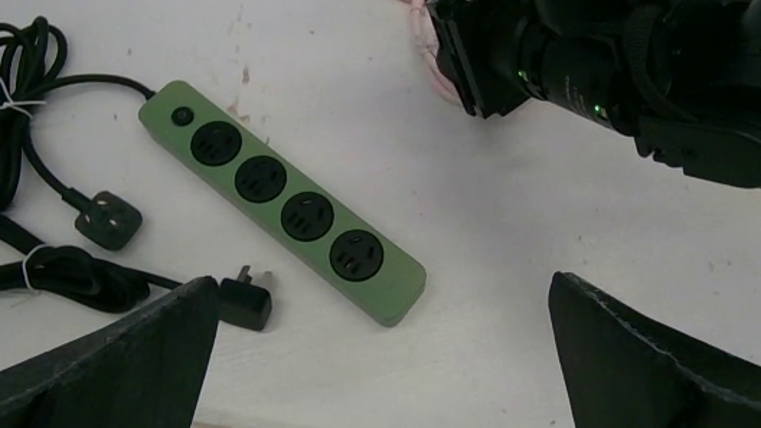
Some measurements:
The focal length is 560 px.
<question>Sorting the green power strip at (286,219) and the loose black plug at (244,300) by pixel row counted from the top, largest first, which ends up first in the list: the green power strip at (286,219) or the loose black plug at (244,300)?</question>
<answer>the loose black plug</answer>
<question>With pixel x increasing to the right, is the loose black plug at (244,300)'s x-coordinate minus the image centre's x positive or negative?</question>
<answer>negative</answer>
